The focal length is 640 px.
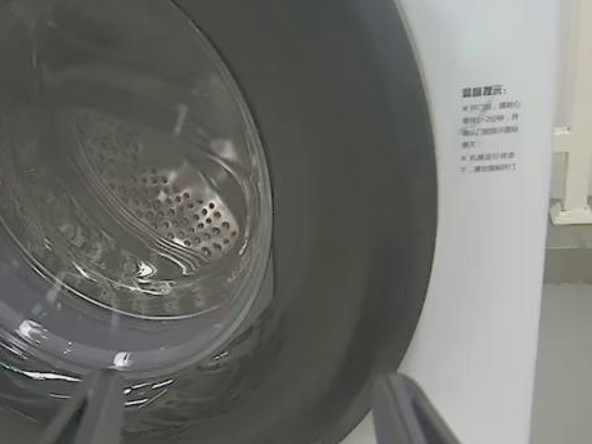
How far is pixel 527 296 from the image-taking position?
1.239 feet

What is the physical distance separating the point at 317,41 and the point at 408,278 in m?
0.126

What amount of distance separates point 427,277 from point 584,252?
0.870m

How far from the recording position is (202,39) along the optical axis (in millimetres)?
361

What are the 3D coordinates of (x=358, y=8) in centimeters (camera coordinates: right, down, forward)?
(2.6, -9.2, 29.1)

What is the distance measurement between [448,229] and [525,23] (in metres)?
0.112

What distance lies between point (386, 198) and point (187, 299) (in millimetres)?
205

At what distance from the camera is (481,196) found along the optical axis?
36.2 cm

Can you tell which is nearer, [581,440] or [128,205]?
[128,205]

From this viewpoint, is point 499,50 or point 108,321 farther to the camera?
point 108,321

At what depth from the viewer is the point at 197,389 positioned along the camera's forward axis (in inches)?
17.05

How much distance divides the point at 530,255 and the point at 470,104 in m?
0.092

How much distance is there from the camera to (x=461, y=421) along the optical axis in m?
0.414

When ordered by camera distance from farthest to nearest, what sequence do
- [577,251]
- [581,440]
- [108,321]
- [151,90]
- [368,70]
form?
[577,251]
[581,440]
[108,321]
[151,90]
[368,70]

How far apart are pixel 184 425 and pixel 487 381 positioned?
0.206 metres

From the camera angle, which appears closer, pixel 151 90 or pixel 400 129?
pixel 400 129

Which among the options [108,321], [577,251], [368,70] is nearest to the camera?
[368,70]

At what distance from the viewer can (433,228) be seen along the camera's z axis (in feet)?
1.063

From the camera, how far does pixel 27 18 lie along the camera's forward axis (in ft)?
1.307

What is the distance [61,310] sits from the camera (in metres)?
0.501

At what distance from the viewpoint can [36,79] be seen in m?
0.425

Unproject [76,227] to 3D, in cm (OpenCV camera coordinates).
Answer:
(-17.0, 0.4, 47.5)

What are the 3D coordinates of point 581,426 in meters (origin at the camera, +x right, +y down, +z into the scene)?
(0.349, 0.254, 0.798)
